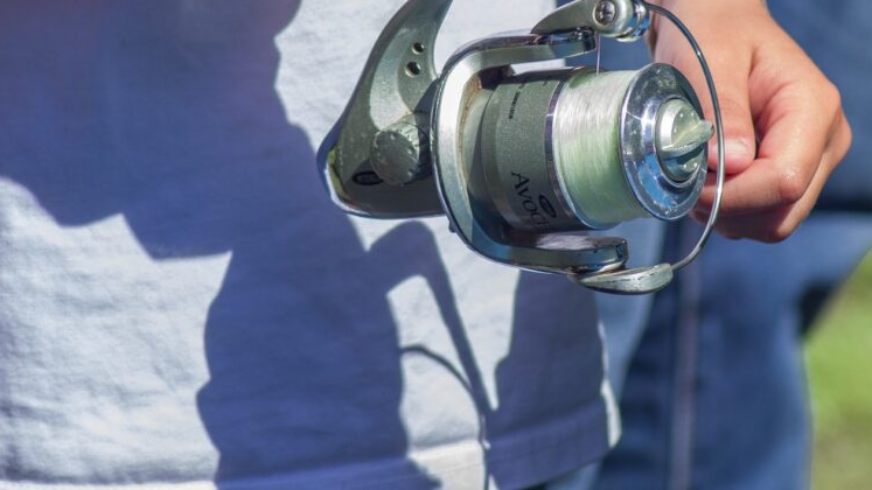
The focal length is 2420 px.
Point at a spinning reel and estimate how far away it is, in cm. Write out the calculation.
Pixel: (522, 133)
Edge pixels: (354, 90), (721, 189)
Apparent size = sqrt((721 - 354)^2 + (189 - 90)^2) = 380 px
Real size: about 11.5 cm
Depth = focal length * real size / apparent size = 2420 * 11.5 / 380 = 73.2 cm
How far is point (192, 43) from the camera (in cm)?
76.3
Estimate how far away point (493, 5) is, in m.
0.811
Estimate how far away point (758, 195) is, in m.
0.769
